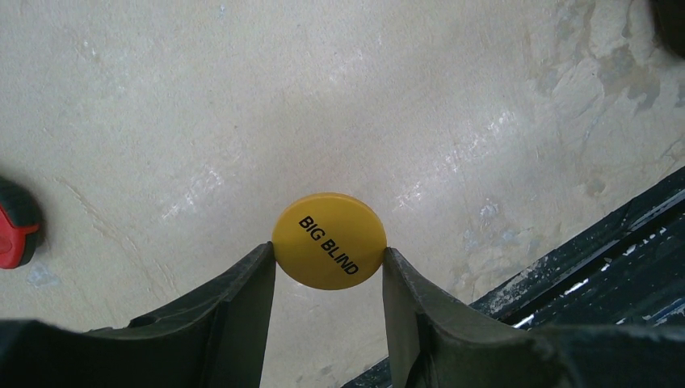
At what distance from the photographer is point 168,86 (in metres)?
0.192

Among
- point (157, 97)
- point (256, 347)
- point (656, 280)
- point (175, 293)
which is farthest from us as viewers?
point (656, 280)

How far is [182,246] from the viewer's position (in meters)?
0.214

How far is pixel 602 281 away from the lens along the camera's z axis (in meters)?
0.248

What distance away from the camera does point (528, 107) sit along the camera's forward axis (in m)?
0.216

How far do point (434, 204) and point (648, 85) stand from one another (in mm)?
156

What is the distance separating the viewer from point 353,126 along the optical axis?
0.208 meters

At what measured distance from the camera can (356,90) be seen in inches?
7.99

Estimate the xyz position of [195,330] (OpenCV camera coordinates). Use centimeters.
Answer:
(-2.8, 2.5, 6.5)

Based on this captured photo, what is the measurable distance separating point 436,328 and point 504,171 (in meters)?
0.184

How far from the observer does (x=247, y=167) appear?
0.678 feet

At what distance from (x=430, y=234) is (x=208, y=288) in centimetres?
16.3

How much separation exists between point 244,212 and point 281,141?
4.9cm

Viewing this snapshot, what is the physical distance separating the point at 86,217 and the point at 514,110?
0.267 metres

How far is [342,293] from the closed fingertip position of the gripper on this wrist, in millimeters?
93

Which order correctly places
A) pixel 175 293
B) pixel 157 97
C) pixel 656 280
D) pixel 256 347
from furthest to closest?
pixel 656 280
pixel 175 293
pixel 157 97
pixel 256 347

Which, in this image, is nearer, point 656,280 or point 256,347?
point 256,347

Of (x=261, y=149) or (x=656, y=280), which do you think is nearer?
(x=261, y=149)

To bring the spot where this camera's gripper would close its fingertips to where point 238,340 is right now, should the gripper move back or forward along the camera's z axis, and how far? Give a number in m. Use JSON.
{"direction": "back", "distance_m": 0.059}

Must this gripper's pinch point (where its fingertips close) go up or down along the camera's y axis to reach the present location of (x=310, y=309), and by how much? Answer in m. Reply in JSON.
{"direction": "down", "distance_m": 0.052}

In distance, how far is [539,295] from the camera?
0.249 metres

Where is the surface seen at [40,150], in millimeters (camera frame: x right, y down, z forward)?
(-171, -25, 193)

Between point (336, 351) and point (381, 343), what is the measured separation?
0.032 m

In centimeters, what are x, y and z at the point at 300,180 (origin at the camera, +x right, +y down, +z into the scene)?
(-2.8, -0.9, 21.2)

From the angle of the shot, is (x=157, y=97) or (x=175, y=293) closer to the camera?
(x=157, y=97)

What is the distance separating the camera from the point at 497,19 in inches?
7.94

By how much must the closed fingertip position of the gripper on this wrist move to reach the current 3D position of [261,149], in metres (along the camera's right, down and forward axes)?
(-0.043, -0.051, 0.057)
